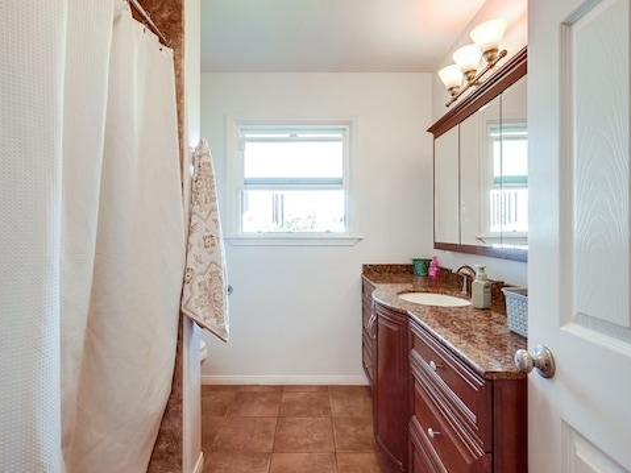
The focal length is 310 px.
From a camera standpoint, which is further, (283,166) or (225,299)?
(283,166)

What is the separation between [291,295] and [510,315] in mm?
1586

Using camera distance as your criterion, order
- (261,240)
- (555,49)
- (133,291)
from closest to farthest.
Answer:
(555,49) → (133,291) → (261,240)

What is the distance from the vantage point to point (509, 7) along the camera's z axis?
1.46 metres

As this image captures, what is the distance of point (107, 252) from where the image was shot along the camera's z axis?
108 cm

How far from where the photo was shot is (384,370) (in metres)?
1.50

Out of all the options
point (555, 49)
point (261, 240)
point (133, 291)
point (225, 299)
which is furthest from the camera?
point (261, 240)

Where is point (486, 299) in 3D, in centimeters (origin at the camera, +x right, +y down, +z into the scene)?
(77, 28, 143)

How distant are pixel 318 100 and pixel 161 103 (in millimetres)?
1426

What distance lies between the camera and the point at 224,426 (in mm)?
1903

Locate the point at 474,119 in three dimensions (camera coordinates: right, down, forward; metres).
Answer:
(0.88, -0.65, 1.71)

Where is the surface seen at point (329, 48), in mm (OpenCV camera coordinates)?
(93, -1273, 2050)

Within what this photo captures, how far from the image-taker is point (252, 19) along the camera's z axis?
1752mm

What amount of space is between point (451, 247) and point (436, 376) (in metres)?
1.14

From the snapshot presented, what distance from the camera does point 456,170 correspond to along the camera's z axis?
1949 millimetres

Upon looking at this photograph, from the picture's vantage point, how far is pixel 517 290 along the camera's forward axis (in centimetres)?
112

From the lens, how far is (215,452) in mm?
1680

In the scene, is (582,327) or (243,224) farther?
(243,224)

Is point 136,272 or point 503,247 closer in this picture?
point 136,272

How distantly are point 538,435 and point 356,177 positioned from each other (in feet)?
6.38

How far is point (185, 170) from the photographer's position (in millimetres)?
1412

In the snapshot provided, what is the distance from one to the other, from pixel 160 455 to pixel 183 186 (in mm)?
1213

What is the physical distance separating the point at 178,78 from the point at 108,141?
1.71 feet
